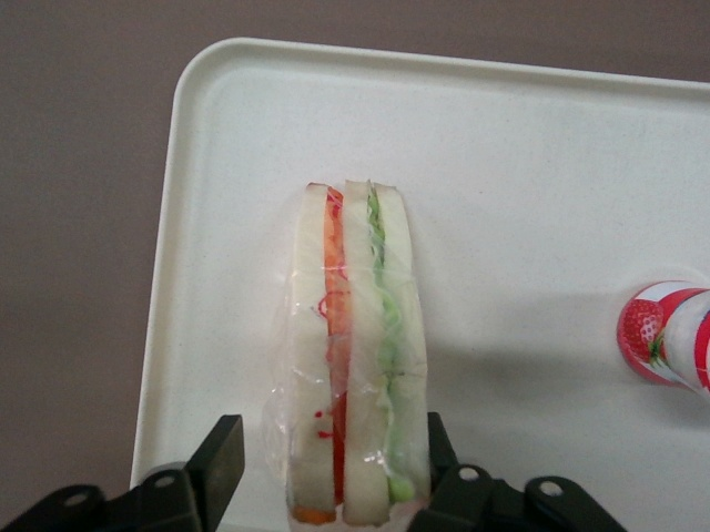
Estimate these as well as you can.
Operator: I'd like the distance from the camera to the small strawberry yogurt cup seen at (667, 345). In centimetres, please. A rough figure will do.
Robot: Relative to the camera, the small strawberry yogurt cup seen at (667, 345) sits at a depth of 17 centimetres.
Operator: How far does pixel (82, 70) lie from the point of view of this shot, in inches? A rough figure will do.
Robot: From where the picture was taken, pixel (82, 70) is about 9 inches away.
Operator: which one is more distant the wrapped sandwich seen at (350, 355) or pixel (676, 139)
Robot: Of the wrapped sandwich seen at (350, 355) and pixel (676, 139), the more distant from the viewpoint is pixel (676, 139).
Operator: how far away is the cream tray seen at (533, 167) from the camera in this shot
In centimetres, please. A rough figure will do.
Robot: The distance from the camera to the cream tray seen at (533, 167) is 21 centimetres.
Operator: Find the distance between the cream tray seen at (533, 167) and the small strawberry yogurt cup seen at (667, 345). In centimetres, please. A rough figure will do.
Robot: Measured in 3D, the distance from the cream tray seen at (533, 167) to the small strawberry yogurt cup seen at (667, 345) is 10 centimetres.
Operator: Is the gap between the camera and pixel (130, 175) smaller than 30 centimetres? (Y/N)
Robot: Y
